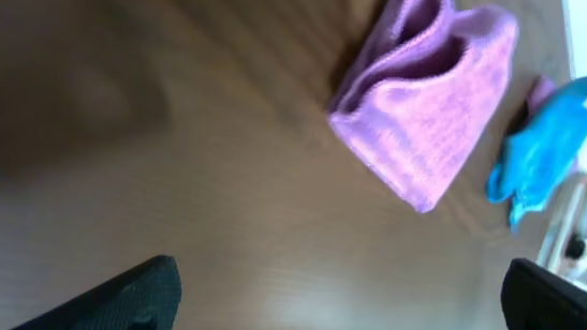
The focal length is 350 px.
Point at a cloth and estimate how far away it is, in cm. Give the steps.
Pixel: (414, 103)
Opposite edges: (374, 171), (466, 10)
Size in the image = sqrt((466 - 374)^2 + (171 - 10)^2) = 185 px
Physical size ≈ 10.9 cm
Depth = focal length * physical size / size in the image = 350 * 10.9 / 185 = 20.6 cm
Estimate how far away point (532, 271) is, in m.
0.082
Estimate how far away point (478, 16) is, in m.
0.192
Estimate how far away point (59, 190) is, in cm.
11.5
